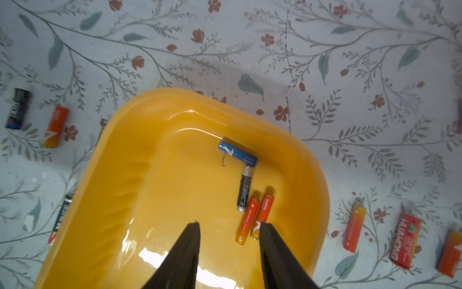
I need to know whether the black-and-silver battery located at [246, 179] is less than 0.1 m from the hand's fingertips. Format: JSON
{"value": true}
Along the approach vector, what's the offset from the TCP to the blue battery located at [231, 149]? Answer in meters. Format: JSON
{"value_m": 0.084}
